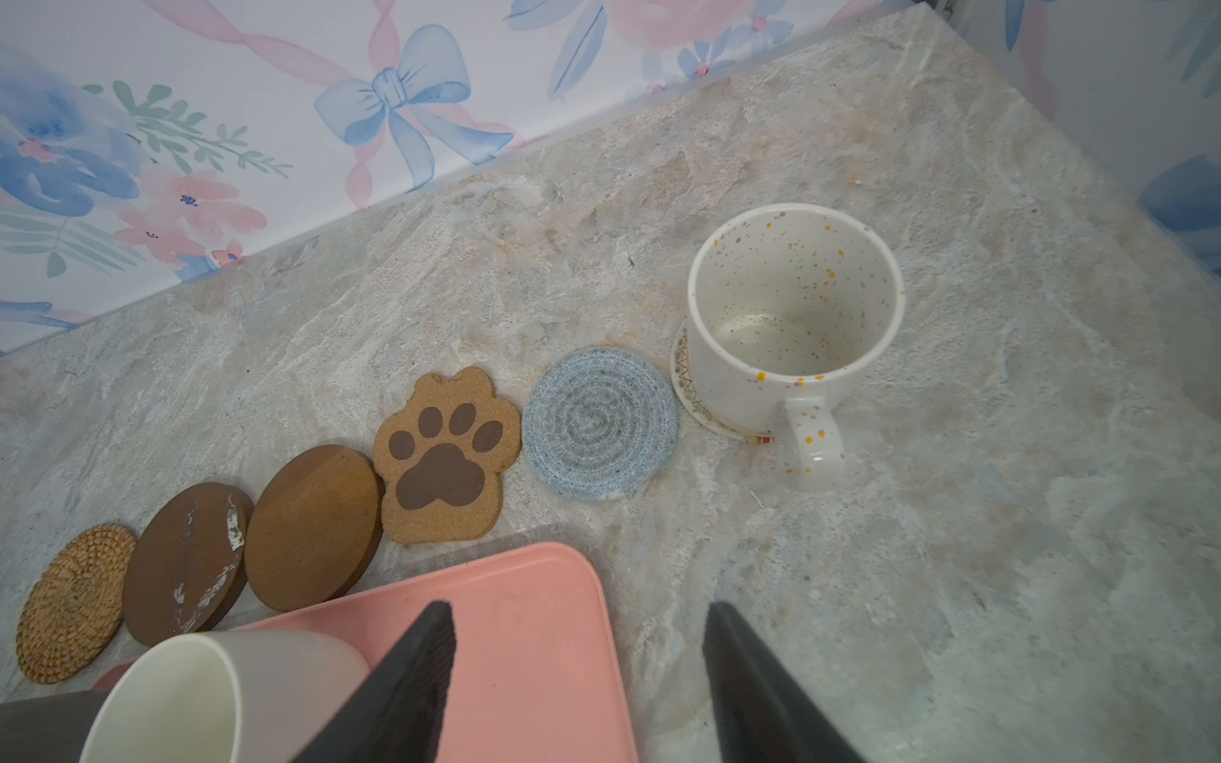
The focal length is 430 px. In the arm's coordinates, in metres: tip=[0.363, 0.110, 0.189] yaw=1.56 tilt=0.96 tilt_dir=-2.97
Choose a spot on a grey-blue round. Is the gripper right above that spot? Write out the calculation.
Grey-blue round: at (600, 419)
Spot straight below the gripper: (649, 615)
Gap right in the picture ≈ -0.024 m
Gap up in the picture ≈ 0.112 m
Picture right, in the arm's axes = (cos(yaw), sin(yaw)) = (cos(1.56), sin(1.56)) = (0.011, 1.000)
Picture up, in the arm's axes = (-sin(yaw), cos(yaw)) = (-1.000, 0.011)
Move = gap right * picture right + gap up * picture up = -0.024 * (0.011, 1.000) + 0.112 * (-1.000, 0.011) = (-0.112, -0.023) m
Target = tip + move = (0.363, 0.110) + (-0.112, -0.023) = (0.251, 0.087) m
Length of the move = sqrt((-0.112)^2 + (-0.023)^2) = 0.114 m
Lined up (within 0.02 m)? 0.114 >= 0.02, so no
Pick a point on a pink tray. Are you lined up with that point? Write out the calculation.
Pink tray: at (536, 685)
Spot straight below the gripper: (649, 615)
Gap right in the picture ≈ -0.067 m
Gap up in the picture ≈ -0.032 m
Picture right, in the arm's axes = (cos(yaw), sin(yaw)) = (cos(1.56), sin(1.56)) = (0.011, 1.000)
Picture up, in the arm's axes = (-sin(yaw), cos(yaw)) = (-1.000, 0.011)
Move = gap right * picture right + gap up * picture up = -0.067 * (0.011, 1.000) + (-0.032) * (-1.000, 0.011) = (0.031, -0.067) m
Target = tip + move = (0.363, 0.110) + (0.031, -0.067) = (0.394, 0.043) m
Length of the move = sqrt(0.031^2 + (-0.067)^2) = 0.074 m
Lined up (within 0.02 m)? 0.074 >= 0.02, so no
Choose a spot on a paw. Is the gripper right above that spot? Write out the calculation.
Paw: at (447, 446)
Spot straight below the gripper: (649, 615)
Gap right in the picture ≈ -0.137 m
Gap up in the picture ≈ 0.105 m
Picture right, in the arm's axes = (cos(yaw), sin(yaw)) = (cos(1.56), sin(1.56)) = (0.011, 1.000)
Picture up, in the arm's axes = (-sin(yaw), cos(yaw)) = (-1.000, 0.011)
Move = gap right * picture right + gap up * picture up = -0.137 * (0.011, 1.000) + 0.105 * (-1.000, 0.011) = (-0.107, -0.136) m
Target = tip + move = (0.363, 0.110) + (-0.107, -0.136) = (0.256, -0.026) m
Length of the move = sqrt((-0.107)^2 + (-0.136)^2) = 0.173 m
Lined up (within 0.02 m)? 0.173 >= 0.02, so no
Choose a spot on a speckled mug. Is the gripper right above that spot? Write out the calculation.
Speckled mug: at (795, 284)
Spot straight below the gripper: (649, 615)
Gap right in the picture ≈ 0.102 m
Gap up in the picture ≈ 0.160 m
Picture right, in the arm's axes = (cos(yaw), sin(yaw)) = (cos(1.56), sin(1.56)) = (0.011, 1.000)
Picture up, in the arm's axes = (-sin(yaw), cos(yaw)) = (-1.000, 0.011)
Move = gap right * picture right + gap up * picture up = 0.102 * (0.011, 1.000) + 0.160 * (-1.000, 0.011) = (-0.159, 0.104) m
Target = tip + move = (0.363, 0.110) + (-0.159, 0.104) = (0.204, 0.214) m
Length of the move = sqrt((-0.159)^2 + 0.104^2) = 0.190 m
Lined up (within 0.02 m)? 0.190 >= 0.02, so no
